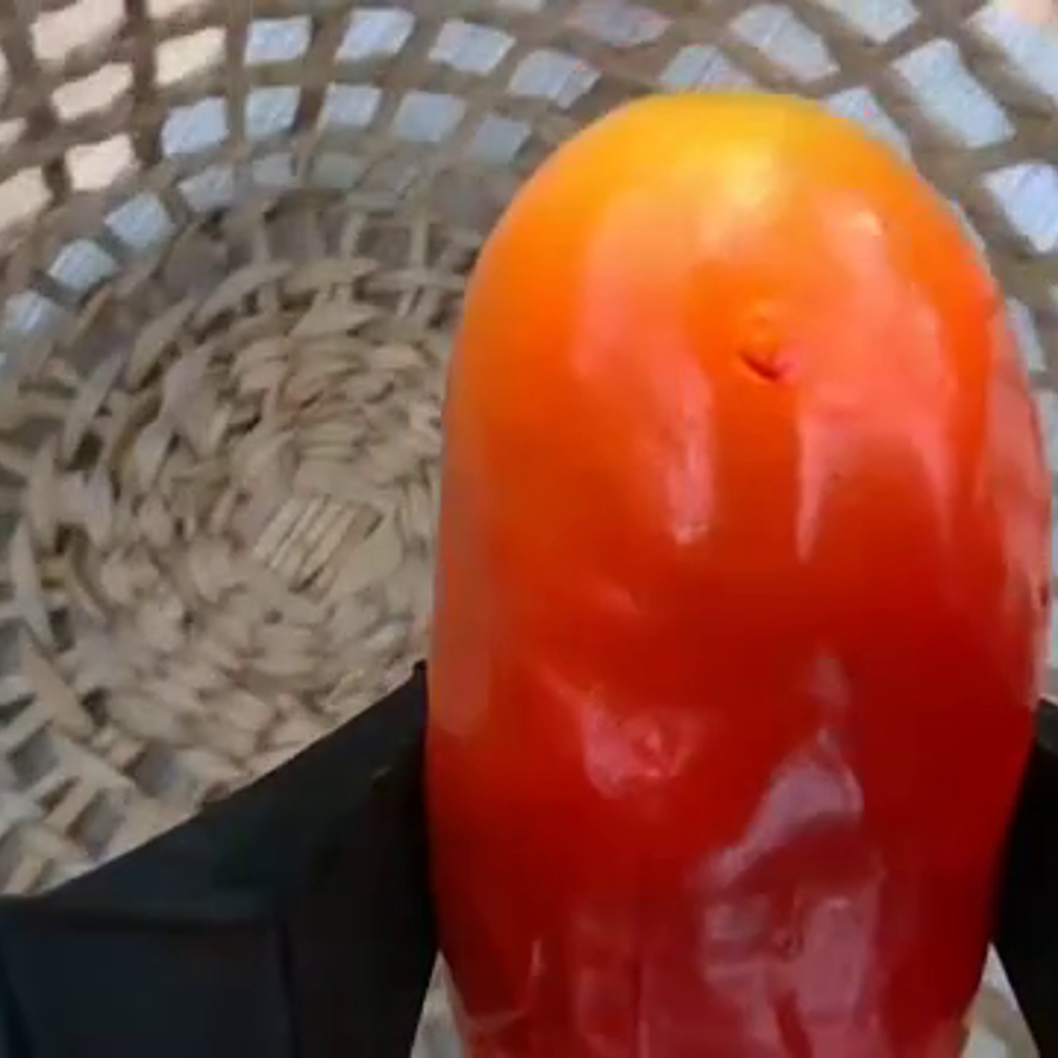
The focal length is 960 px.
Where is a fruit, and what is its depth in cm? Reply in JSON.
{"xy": [733, 559], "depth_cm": 6.9}
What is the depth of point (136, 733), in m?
0.225
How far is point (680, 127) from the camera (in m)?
0.074
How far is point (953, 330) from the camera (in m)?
0.073
